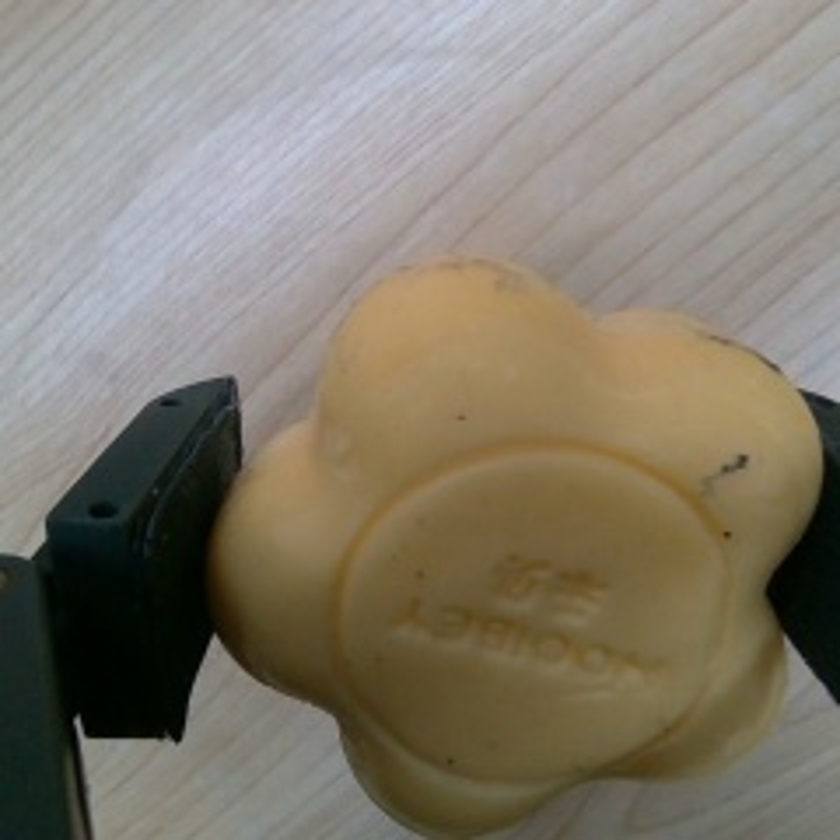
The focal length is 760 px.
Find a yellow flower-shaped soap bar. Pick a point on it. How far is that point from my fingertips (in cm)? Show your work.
Where the fingertips would meet: at (471, 470), depth ≈ 11.4 cm
Yellow flower-shaped soap bar: at (505, 533), depth ≈ 6.1 cm
Ahead = object depth − fingertip depth = 6.1 − 11.4 = -5.3 cm
Right of the fingertips ≈ -0.2 cm
Down from the fingertips ≈ 0.2 cm
Straight-line distance = √(ahead² + right² + down²) = √((-5.3)² + (-0.2)² + 0.2²) = 5.3 cm
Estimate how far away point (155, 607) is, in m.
0.066
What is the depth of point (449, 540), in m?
0.061
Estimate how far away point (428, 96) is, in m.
0.131
